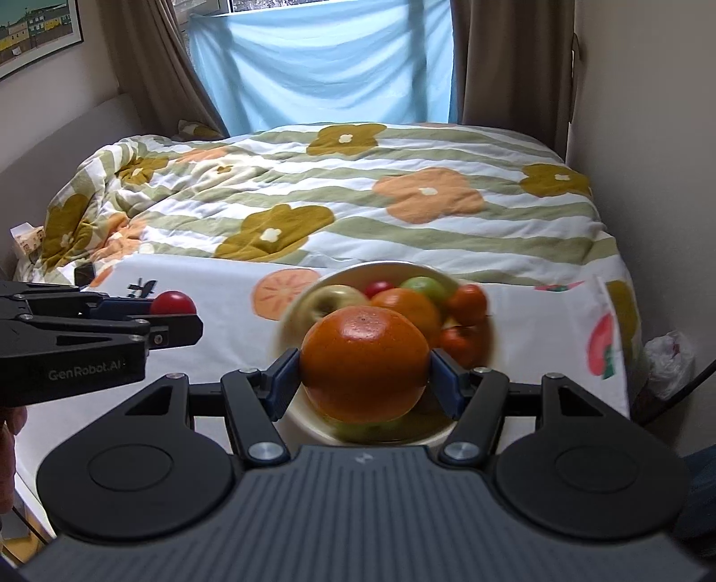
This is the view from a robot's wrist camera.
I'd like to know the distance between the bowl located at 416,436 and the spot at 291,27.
163 centimetres
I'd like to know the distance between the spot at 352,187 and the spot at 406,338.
80 centimetres
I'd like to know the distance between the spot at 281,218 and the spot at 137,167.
86 centimetres
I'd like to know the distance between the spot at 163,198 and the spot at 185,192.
11 centimetres
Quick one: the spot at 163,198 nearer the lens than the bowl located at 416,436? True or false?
False
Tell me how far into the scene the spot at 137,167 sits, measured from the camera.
112 centimetres
